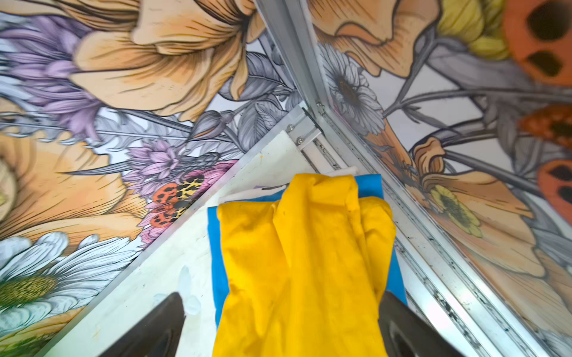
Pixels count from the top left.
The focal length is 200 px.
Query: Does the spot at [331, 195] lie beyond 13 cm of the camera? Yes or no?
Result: yes
